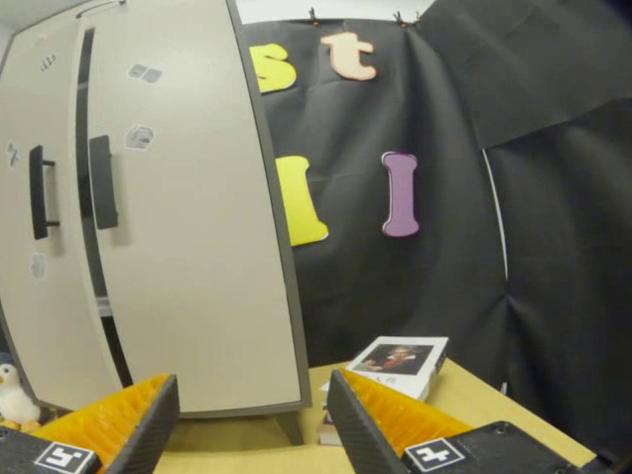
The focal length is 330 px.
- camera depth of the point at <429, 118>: 97.2 cm
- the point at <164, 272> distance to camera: 37.6 cm
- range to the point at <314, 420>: 53.8 cm
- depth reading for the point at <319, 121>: 93.6 cm
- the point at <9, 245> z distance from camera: 32.1 cm
